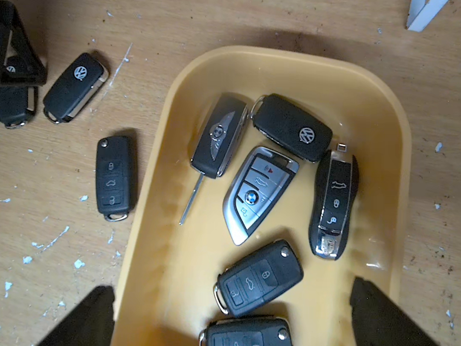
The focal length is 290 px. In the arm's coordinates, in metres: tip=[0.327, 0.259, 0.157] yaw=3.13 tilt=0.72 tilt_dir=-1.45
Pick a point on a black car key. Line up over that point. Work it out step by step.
Black car key: pixel (268, 272)
Going straight down, the gripper lands at: (247, 248)
Gap right in the image ≈ 0.016 m
Gap up in the image ≈ -0.014 m
Image right, in the arm's axes = (cos(yaw), sin(yaw)) = (cos(3.13), sin(3.13)) = (-1.000, 0.012)
Image up, in the arm's axes = (-sin(yaw), cos(yaw)) = (-0.012, -1.000)
Move = gap right × image right + gap up × image up = 0.016 × (-1.000, 0.012) + (-0.014) × (-0.012, -1.000) = (-0.016, 0.014) m
New position = tip + move = (0.327, 0.259) + (-0.016, 0.014) = (0.311, 0.273) m
Length of the move = √((-0.016)² + 0.014²) = 0.021 m
Lined up already (within 0.02 m)? 0.021 ≥ 0.02, so no
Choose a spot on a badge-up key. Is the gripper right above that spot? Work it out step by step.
Badge-up key: pixel (219, 139)
Going straight down, the gripper lands at: (247, 248)
Gap right in the image ≈ -0.022 m
Gap up in the image ≈ 0.083 m
Image right, in the arm's axes = (cos(yaw), sin(yaw)) = (cos(3.13), sin(3.13)) = (-1.000, 0.012)
Image up, in the arm's axes = (-sin(yaw), cos(yaw)) = (-0.012, -1.000)
Move = gap right × image right + gap up × image up = -0.022 × (-1.000, 0.012) + 0.083 × (-0.012, -1.000) = (0.021, -0.083) m
New position = tip + move = (0.327, 0.259) + (0.021, -0.083) = (0.348, 0.176) m
Length of the move = √(0.021² + (-0.083)²) = 0.086 m
Lined up (within 0.02 m)? 0.086 ≥ 0.02, so no
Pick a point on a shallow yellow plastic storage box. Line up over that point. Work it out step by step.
Shallow yellow plastic storage box: pixel (176, 258)
Going straight down, the gripper lands at: (247, 248)
Gap right in the image ≈ -0.060 m
Gap up in the image ≈ -0.009 m
Image right, in the arm's axes = (cos(yaw), sin(yaw)) = (cos(3.13), sin(3.13)) = (-1.000, 0.012)
Image up, in the arm's axes = (-sin(yaw), cos(yaw)) = (-0.012, -1.000)
Move = gap right × image right + gap up × image up = -0.060 × (-1.000, 0.012) + (-0.009) × (-0.012, -1.000) = (0.060, 0.008) m
New position = tip + move = (0.327, 0.259) + (0.060, 0.008) = (0.387, 0.267) m
Length of the move = √(0.060² + 0.008²) = 0.061 m
Lined up already (within 0.02 m)? 0.061 ≥ 0.02, so no
